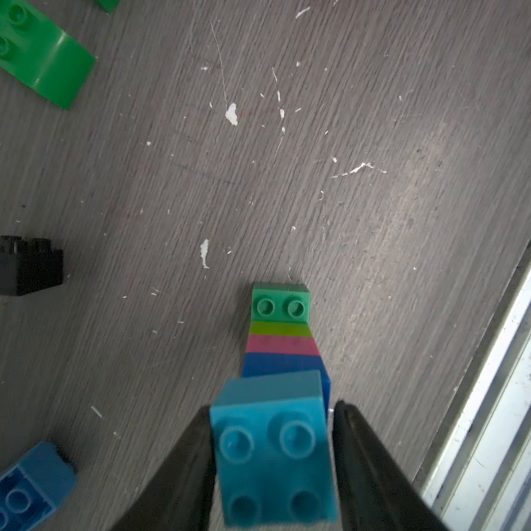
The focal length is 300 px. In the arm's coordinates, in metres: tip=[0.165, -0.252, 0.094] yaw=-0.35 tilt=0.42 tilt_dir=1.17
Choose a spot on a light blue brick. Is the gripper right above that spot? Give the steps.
Light blue brick: pixel (273, 450)
Going straight down, the gripper lands at: (272, 423)
Gap right in the image: about 0.000 m
Gap up in the image: about 0.005 m (measured parallel to the ground, though from here the point appears below the landing spot)
Image right, in the arm's axes = (cos(yaw), sin(yaw)) = (cos(-0.35), sin(-0.35)) = (0.939, -0.343)
Image up, in the arm's axes = (-sin(yaw), cos(yaw)) = (0.343, 0.939)
Move = gap right * image right + gap up * image up = 0.000 * (0.939, -0.343) + 0.005 * (0.343, 0.939) = (0.002, 0.005) m
Target = tip + move = (0.165, -0.252) + (0.002, 0.005) = (0.167, -0.247) m
Length of the move = sqrt(0.002^2 + 0.005^2) = 0.005 m
Lined up (within 0.02 m)? 0.005 < 0.02, so yes
